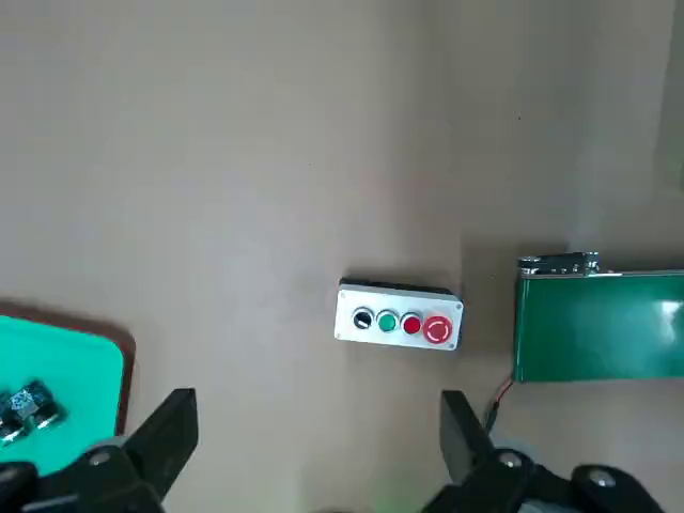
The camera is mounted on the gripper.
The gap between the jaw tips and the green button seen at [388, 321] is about 0.406m.
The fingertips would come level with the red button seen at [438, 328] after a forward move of 0.387m.
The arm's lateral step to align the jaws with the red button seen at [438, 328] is 0.127m to the right.
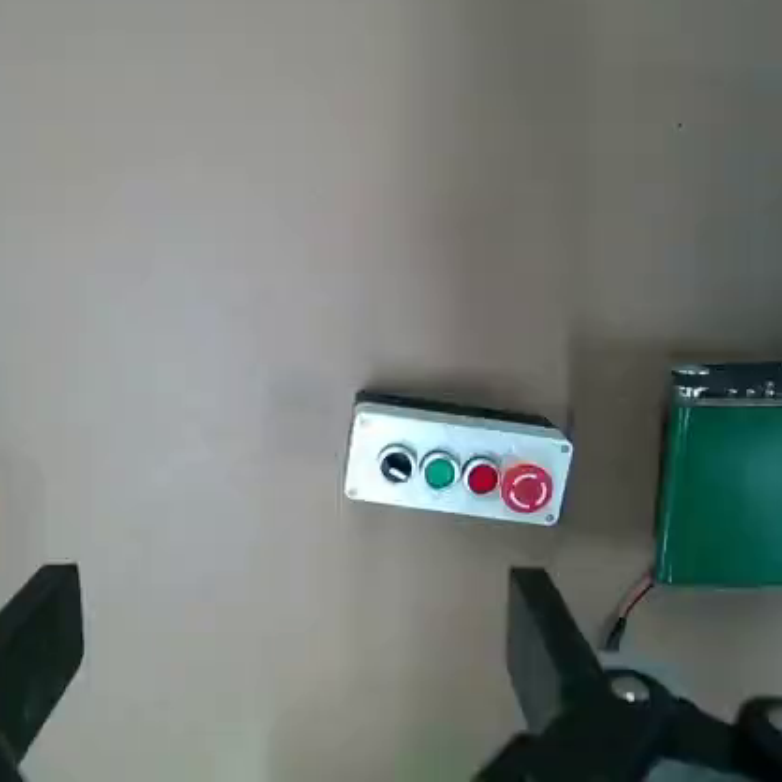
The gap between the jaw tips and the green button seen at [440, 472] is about 0.410m.
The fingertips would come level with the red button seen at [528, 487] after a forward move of 0.384m.
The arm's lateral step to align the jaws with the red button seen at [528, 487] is 0.146m to the right.
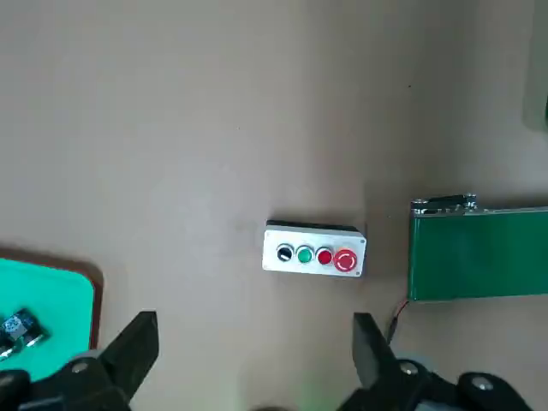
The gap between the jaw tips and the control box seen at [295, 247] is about 0.400m.
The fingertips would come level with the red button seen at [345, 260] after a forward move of 0.381m.
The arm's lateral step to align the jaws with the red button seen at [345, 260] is 0.116m to the right.
